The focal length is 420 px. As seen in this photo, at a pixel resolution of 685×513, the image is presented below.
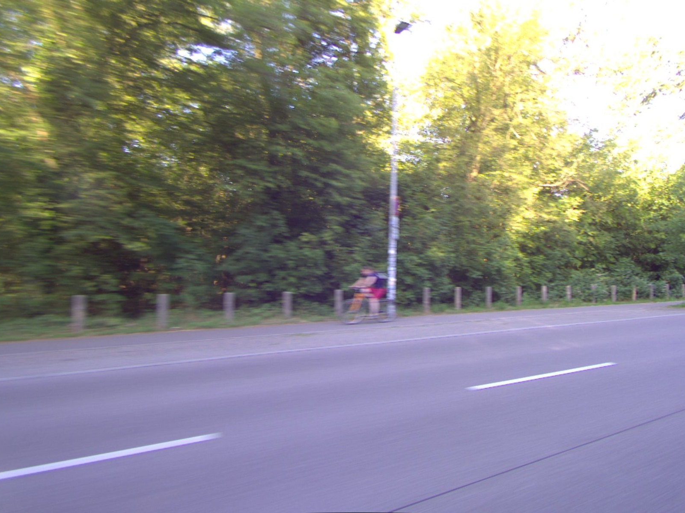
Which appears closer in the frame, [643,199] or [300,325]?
[300,325]

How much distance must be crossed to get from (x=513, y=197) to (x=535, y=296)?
4.78m

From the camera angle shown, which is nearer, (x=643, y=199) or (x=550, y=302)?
(x=550, y=302)

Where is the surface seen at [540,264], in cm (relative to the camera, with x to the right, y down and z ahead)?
(866, 36, 1807)

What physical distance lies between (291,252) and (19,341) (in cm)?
666

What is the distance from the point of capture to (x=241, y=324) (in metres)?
10.6

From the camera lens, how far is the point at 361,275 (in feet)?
49.5

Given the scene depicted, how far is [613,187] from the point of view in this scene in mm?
21521

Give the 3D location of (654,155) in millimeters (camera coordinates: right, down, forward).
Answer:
(17952, -5584, 23424)

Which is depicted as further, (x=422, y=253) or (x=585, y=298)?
(x=585, y=298)

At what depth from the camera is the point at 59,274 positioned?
11019 millimetres

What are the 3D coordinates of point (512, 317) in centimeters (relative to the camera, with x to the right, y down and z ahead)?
(481, 165, 1168)

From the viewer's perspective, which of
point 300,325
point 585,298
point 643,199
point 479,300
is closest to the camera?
point 300,325

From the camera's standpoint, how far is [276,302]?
516 inches

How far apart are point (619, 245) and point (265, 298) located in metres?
20.8

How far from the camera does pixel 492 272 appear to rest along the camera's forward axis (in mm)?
16284

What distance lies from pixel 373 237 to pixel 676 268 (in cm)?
1952

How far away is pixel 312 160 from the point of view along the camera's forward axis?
40.5ft

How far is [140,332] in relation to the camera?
9.37m

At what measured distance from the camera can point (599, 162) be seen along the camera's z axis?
1836 cm

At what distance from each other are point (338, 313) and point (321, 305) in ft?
3.67

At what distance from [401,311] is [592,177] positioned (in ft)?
44.7

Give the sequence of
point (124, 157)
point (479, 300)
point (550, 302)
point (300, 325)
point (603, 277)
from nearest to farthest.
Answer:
point (300, 325), point (124, 157), point (479, 300), point (550, 302), point (603, 277)
